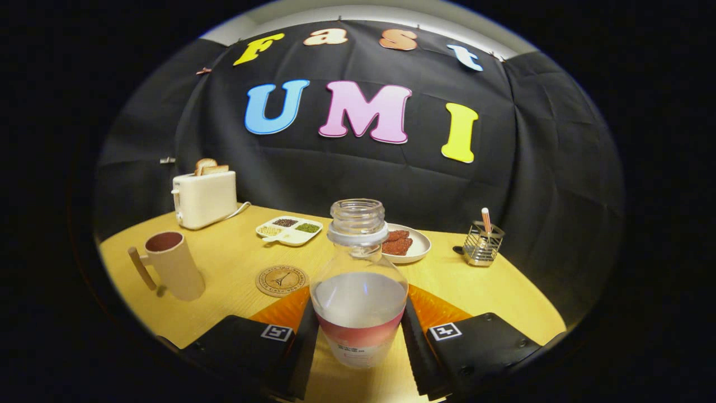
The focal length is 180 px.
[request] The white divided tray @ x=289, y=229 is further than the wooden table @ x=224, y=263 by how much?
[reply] 193 millimetres
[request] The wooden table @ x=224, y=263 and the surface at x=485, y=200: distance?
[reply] 949 millimetres
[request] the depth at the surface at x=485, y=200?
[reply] 702 millimetres
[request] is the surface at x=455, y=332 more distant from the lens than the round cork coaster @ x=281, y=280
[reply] no
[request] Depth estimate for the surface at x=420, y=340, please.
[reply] 63 millimetres
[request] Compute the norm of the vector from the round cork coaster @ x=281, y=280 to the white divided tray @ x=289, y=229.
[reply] 225 millimetres
